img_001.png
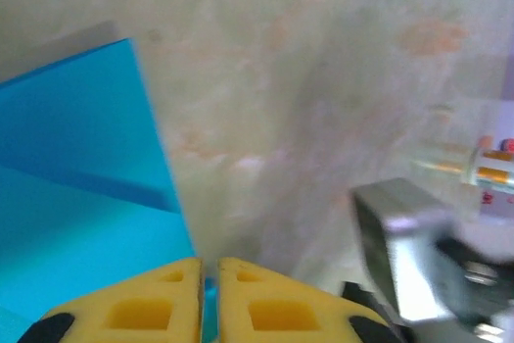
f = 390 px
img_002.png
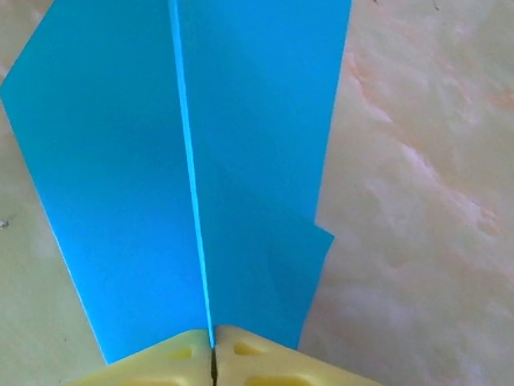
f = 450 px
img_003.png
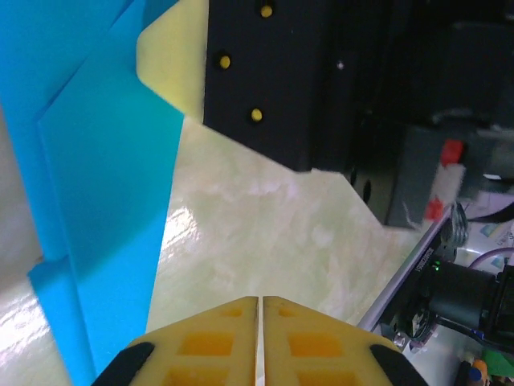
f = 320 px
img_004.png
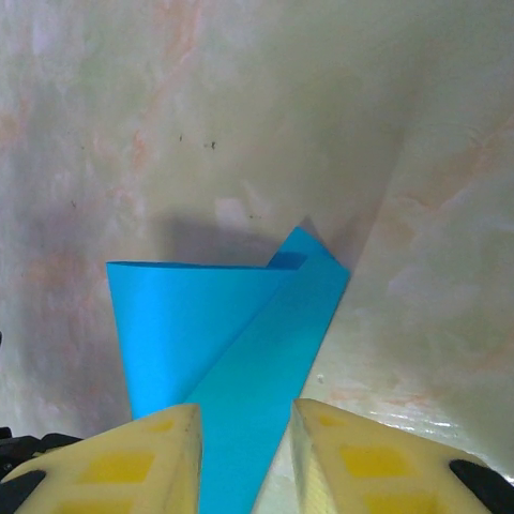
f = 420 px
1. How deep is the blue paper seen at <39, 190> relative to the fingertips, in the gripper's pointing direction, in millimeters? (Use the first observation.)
10
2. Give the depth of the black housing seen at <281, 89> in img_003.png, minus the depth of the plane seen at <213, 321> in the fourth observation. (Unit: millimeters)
-34
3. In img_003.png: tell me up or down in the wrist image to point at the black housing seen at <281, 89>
up
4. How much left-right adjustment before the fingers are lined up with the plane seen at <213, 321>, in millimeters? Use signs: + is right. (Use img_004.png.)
-9
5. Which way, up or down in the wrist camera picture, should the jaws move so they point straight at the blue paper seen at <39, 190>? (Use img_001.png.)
up
